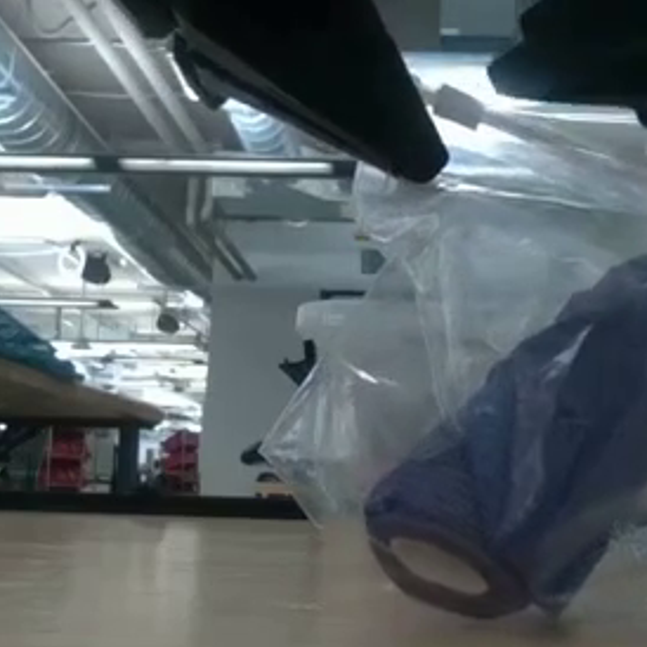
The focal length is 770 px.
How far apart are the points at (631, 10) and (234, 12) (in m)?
0.103
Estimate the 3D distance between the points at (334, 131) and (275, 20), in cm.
3.2
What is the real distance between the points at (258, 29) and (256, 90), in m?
0.028
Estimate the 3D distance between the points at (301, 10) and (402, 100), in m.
0.035
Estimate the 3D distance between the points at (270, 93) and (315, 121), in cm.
1.4
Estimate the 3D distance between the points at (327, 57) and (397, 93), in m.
0.021
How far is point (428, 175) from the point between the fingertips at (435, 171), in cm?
0.6
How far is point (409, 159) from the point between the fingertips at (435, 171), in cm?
1.1
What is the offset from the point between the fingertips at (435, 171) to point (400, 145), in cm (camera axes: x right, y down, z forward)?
-1.1, -0.4, -1.0
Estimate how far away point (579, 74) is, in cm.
25.2
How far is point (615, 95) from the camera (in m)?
0.256
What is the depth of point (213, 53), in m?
0.204
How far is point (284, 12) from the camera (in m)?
0.205
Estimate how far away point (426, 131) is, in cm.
22.1
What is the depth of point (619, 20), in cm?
20.4
